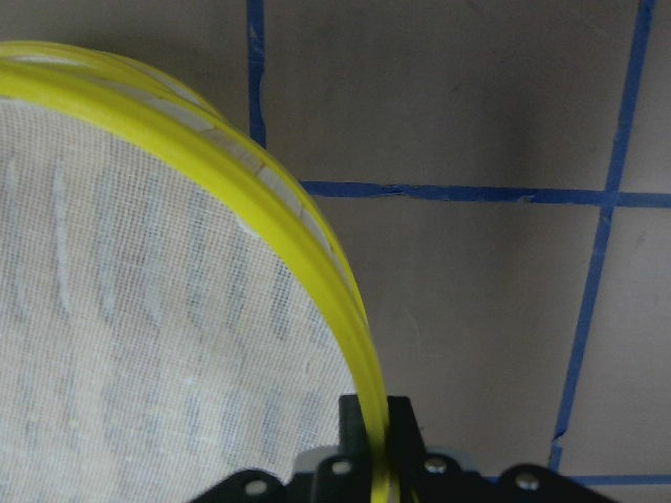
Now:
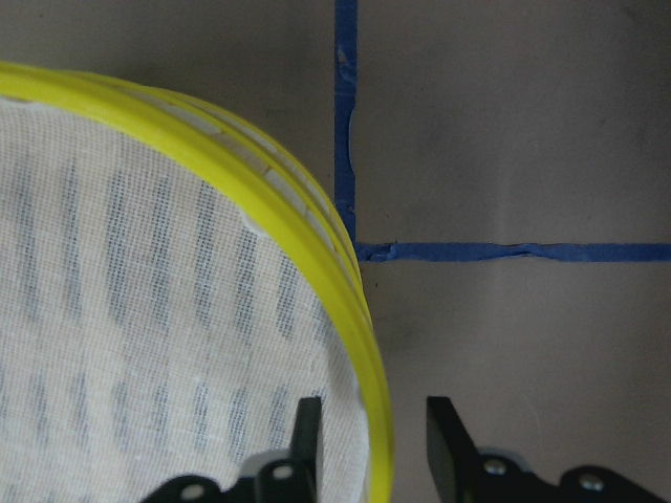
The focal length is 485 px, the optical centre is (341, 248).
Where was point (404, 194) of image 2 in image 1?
[304, 142]
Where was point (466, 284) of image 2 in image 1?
[354, 216]
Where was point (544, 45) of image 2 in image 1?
[408, 29]
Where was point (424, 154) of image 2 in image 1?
[318, 111]
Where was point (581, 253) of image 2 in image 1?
[443, 193]
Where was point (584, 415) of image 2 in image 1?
[452, 324]
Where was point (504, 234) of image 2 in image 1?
[383, 176]
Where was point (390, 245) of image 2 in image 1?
hidden
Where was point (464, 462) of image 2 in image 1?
on the gripper
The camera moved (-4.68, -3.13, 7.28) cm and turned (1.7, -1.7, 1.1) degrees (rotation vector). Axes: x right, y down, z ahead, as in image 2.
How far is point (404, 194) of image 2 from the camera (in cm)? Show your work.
Match in image 1: (304, 142)
Lens distortion: small
Without the rotation = (304, 142) rotated by (-1.7, 1.7, -1.1) degrees = (317, 158)
Parallax in x = 317 − 404 = -87 px
Pixels from centre = 317 − 341 = -24 px
Depth = (focal length × move right − pixels from centre × move ahead) ÷ parallax = (485 × (-4.68) − (-24) × 7.28) ÷ (-87) = (-2269.8 − (-174.72)) ÷ (-87) = -2095.08 ÷ (-87) = 24.1 cm
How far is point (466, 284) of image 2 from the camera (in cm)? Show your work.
Match in image 1: (354, 216)
Lens distortion: small
Without the rotation = (354, 216) rotated by (-1.7, 1.7, -1.1) degrees = (368, 230)
Parallax in x = 368 − 466 = -98 px
Pixels from centre = 368 − 341 = 27 px
Depth = (focal length × move right − pixels from centre × move ahead) ÷ parallax = (485 × (-4.68) − 27 × 7.28) ÷ (-98) = (-2269.8 − 196.56) ÷ (-98) = -2466.36 ÷ (-98) = 25.2 cm
